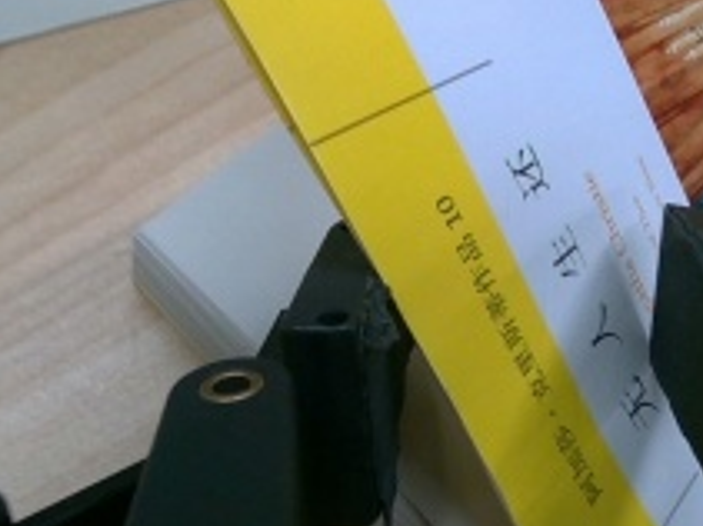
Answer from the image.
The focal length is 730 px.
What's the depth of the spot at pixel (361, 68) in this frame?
10.0 cm

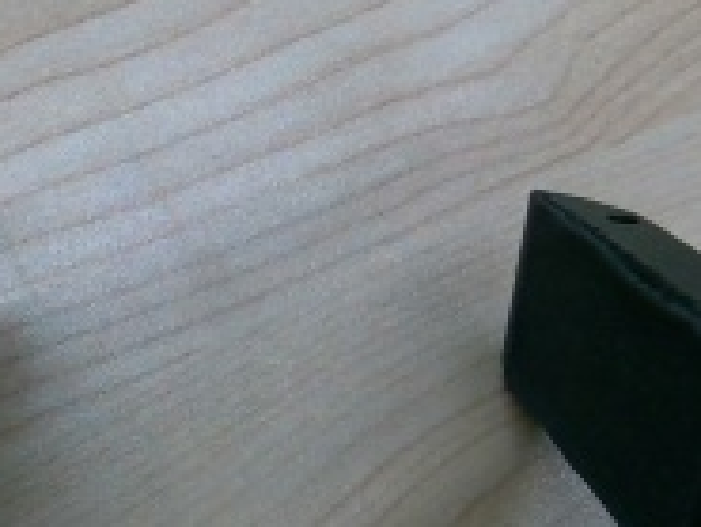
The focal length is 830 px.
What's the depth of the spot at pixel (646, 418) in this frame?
7.9 cm

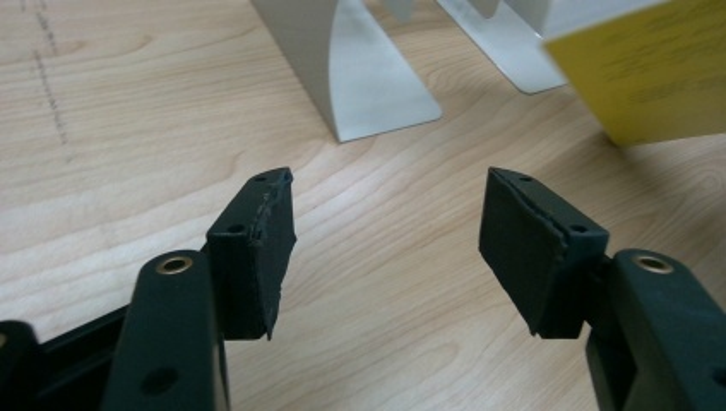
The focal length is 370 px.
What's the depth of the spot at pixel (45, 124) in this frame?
16.9 cm

